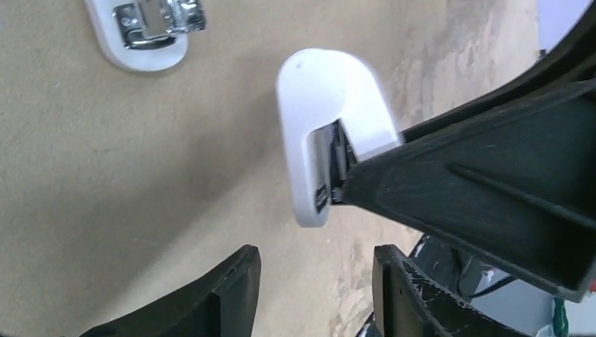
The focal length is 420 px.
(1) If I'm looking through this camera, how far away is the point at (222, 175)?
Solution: 185 millimeters
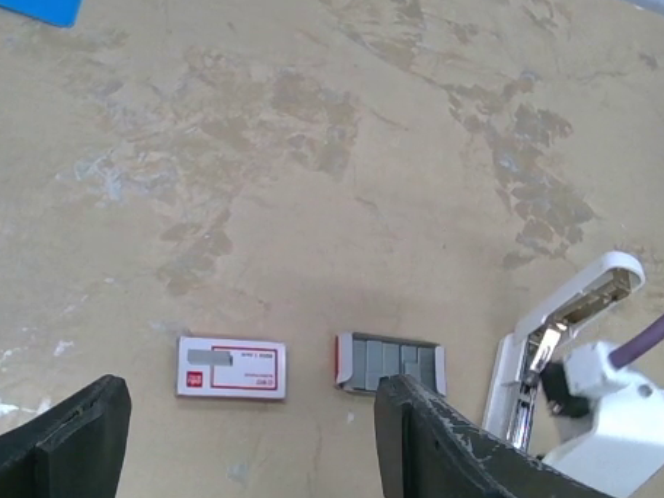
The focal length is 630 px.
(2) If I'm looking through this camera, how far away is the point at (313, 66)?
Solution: 515 millimeters
